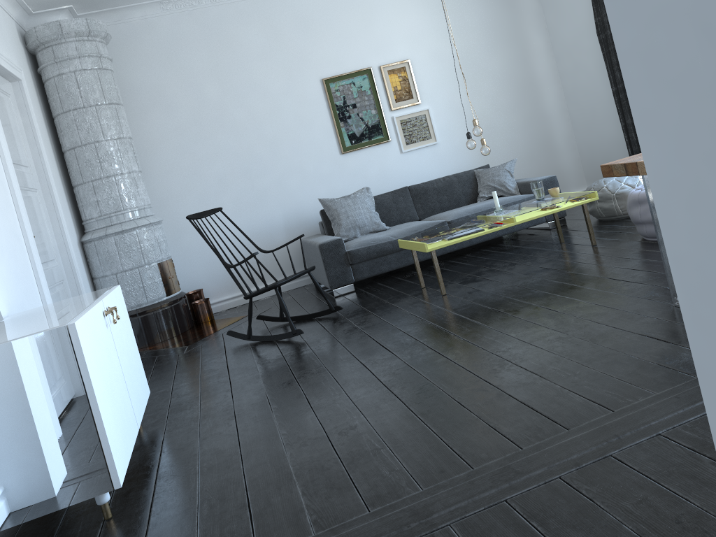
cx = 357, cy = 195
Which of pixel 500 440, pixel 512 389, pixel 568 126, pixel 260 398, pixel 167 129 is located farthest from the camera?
pixel 568 126

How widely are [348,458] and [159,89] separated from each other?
4.74 meters

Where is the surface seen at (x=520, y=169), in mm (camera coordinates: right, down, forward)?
(1846, -290, 6993)

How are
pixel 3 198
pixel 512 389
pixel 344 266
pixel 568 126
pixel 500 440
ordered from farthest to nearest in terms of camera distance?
pixel 568 126, pixel 344 266, pixel 3 198, pixel 512 389, pixel 500 440

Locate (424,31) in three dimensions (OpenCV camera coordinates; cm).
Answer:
(73, -180, 676)

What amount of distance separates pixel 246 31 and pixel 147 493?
4.83m

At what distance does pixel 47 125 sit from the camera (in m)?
5.42

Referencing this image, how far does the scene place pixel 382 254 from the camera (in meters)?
5.35

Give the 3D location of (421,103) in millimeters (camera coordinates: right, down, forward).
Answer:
(699, -1005, 6726)

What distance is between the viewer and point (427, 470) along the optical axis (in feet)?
6.51

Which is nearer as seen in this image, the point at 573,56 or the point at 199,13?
the point at 199,13

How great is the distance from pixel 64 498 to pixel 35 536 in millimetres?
282

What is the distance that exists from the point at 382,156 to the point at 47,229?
332cm

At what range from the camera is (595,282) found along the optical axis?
11.9 feet

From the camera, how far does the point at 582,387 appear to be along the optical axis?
2284 millimetres

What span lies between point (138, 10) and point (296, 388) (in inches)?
173

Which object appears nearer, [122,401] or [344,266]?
[122,401]

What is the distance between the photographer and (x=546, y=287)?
3.80 m

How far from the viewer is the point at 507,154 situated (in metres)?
6.96

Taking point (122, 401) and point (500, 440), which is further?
point (122, 401)

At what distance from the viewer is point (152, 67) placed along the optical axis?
6052 millimetres

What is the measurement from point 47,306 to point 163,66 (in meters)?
2.67

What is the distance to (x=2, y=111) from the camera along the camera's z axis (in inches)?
170
